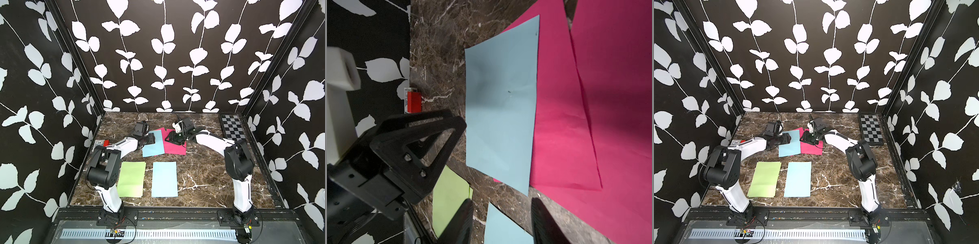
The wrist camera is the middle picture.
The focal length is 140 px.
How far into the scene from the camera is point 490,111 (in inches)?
8.99

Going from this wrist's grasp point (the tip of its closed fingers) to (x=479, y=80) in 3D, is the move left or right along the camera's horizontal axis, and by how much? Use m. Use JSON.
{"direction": "left", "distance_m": 0.024}

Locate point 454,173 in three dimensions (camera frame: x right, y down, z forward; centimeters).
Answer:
(-7.7, 11.0, 31.2)

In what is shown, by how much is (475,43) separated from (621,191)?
0.276m

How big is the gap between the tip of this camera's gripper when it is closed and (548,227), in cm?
3.7

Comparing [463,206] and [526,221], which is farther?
[526,221]

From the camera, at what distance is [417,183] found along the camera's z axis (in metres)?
0.118

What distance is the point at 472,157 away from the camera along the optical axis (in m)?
0.264

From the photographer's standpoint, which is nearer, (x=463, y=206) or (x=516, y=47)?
(x=463, y=206)

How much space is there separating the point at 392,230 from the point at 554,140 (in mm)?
770

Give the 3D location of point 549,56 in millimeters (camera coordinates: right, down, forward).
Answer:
(72, -72, 158)

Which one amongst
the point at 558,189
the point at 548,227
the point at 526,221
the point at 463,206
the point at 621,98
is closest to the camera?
the point at 548,227

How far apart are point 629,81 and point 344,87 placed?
9.43 inches

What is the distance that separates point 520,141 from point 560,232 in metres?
0.131

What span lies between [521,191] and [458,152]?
160 millimetres

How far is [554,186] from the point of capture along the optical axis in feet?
0.517

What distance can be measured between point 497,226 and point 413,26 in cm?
55.0

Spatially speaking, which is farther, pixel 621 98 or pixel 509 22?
pixel 509 22

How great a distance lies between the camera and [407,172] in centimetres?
11.5

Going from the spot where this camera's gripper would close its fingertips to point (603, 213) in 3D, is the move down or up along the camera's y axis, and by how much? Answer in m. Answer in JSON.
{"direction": "down", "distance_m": 0.032}

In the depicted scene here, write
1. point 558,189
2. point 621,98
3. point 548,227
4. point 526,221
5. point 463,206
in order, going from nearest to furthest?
point 548,227, point 463,206, point 621,98, point 558,189, point 526,221

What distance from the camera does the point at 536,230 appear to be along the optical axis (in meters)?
0.076

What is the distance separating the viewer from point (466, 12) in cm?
26.5

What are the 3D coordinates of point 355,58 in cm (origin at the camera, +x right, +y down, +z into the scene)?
(-38.9, -17.2, 43.6)

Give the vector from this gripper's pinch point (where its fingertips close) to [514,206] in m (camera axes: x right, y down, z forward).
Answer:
(0.030, 0.065, 0.107)

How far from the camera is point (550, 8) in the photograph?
0.156 meters

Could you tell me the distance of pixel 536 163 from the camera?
17.4cm
